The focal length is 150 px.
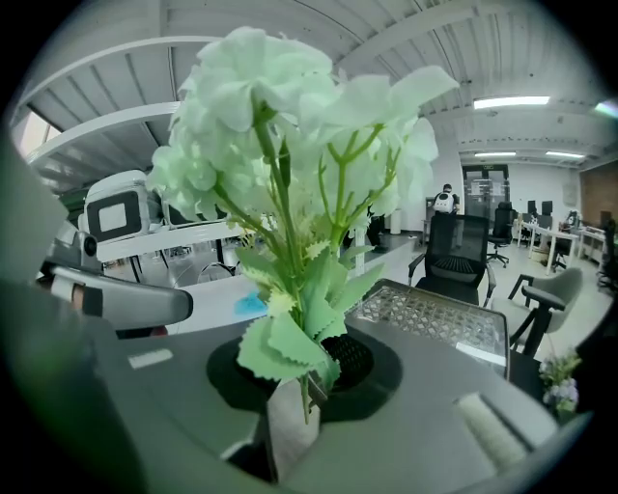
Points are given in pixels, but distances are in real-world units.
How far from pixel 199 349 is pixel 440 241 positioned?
1581 mm

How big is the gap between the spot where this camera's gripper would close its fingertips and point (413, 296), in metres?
0.684

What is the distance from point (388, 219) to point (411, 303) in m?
3.989

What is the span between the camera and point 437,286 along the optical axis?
89.9cm

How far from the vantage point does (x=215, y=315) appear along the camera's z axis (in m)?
0.535

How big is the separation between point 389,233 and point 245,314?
422.8cm

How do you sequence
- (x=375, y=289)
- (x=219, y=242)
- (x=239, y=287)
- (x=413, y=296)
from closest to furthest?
(x=413, y=296) → (x=375, y=289) → (x=239, y=287) → (x=219, y=242)

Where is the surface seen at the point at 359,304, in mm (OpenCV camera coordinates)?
(213, 269, 580)

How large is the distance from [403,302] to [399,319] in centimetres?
11.7

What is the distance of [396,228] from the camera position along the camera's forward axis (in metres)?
3.721

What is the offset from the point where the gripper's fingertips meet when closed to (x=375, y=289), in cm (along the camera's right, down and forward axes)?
(32.8, 18.5, 56.0)

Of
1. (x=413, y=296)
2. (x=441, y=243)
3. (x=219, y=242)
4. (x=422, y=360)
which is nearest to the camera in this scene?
(x=422, y=360)

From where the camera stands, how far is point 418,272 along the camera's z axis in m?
1.884

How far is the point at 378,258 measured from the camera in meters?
2.171

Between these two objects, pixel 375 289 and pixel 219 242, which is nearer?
pixel 375 289

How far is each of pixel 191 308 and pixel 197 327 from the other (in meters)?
0.173

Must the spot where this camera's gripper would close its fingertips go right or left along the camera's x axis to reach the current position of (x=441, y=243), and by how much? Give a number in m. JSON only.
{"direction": "right", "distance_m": 1.070}

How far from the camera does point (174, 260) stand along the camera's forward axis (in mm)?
2943

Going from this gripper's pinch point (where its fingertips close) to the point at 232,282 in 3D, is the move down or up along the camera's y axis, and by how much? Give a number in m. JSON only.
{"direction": "down", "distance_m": 0.212}

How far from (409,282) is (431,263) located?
341 mm

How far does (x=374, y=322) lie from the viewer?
46.3 cm

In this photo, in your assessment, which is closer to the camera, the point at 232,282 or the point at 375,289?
the point at 375,289

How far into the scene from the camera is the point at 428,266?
1.015m

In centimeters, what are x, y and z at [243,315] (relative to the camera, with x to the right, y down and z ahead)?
(-28.1, 31.7, 55.2)

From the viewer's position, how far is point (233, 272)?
3.603 ft

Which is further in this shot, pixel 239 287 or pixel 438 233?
pixel 438 233

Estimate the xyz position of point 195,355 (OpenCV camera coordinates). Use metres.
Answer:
(-0.352, 0.351, 0.311)
